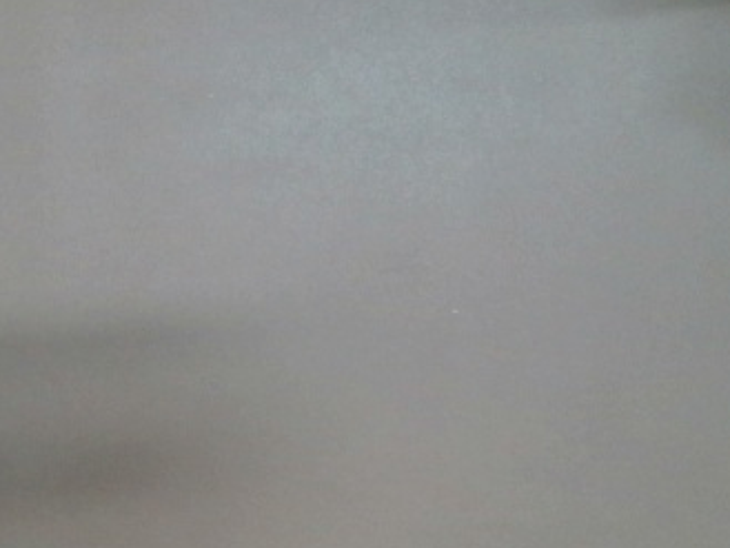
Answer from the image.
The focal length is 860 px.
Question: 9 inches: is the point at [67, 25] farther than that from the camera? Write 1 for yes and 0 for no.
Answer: 1

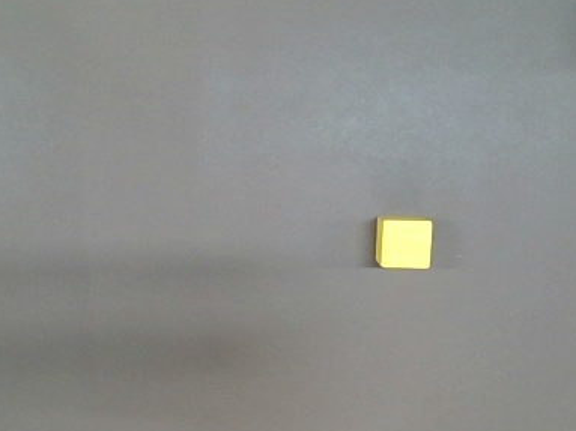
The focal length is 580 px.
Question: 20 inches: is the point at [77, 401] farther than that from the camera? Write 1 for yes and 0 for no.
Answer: 1

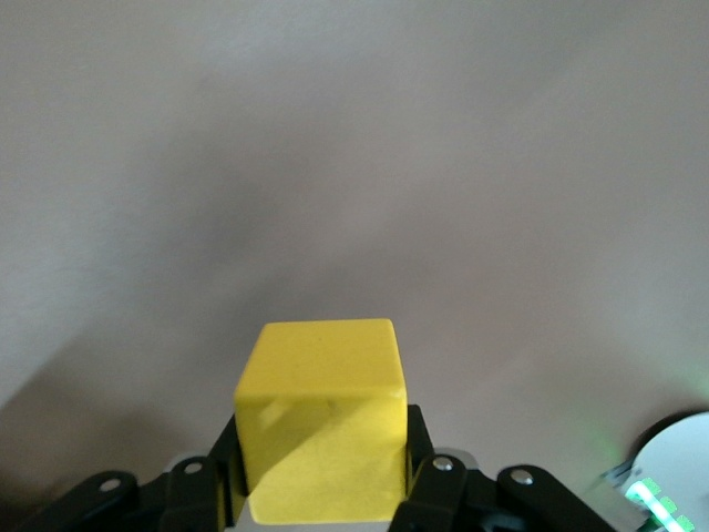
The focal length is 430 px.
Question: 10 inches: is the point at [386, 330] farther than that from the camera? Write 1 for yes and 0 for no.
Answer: 0

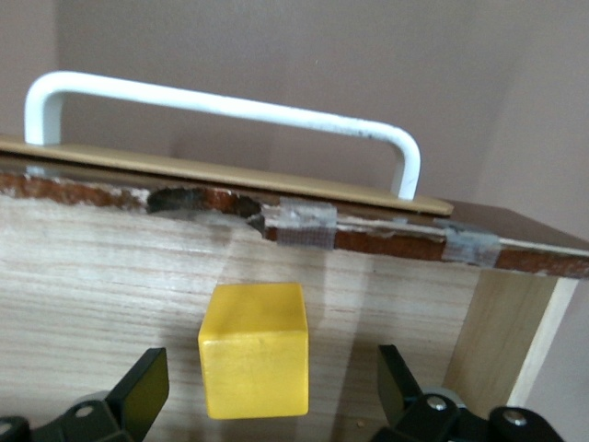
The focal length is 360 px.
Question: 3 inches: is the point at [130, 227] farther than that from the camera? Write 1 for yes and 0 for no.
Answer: 1

